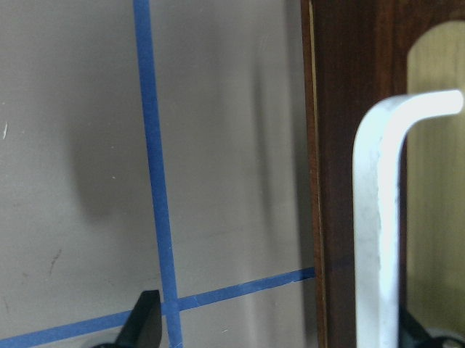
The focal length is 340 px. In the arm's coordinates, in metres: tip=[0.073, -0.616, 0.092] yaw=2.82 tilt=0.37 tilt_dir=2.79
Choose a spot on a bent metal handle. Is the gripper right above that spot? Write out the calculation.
Bent metal handle: pixel (385, 126)
Spot straight below the gripper: (205, 239)
Gap right in the image ≈ 0.034 m
Gap up in the image ≈ 0.079 m
Image right, in the arm's axes = (cos(yaw), sin(yaw)) = (cos(2.82), sin(2.82)) = (-0.949, 0.316)
Image up, in the arm's axes = (-sin(yaw), cos(yaw)) = (-0.316, -0.949)
Move = gap right × image right + gap up × image up = 0.034 × (-0.949, 0.316) + 0.079 × (-0.316, -0.949) = (-0.057, -0.064) m
Target = tip + move = (0.073, -0.616) + (-0.057, -0.064) = (0.016, -0.680) m
Length of the move = √((-0.057)² + (-0.064)²) = 0.086 m
Lined up (within 0.02 m)? 0.086 ≥ 0.02, so no
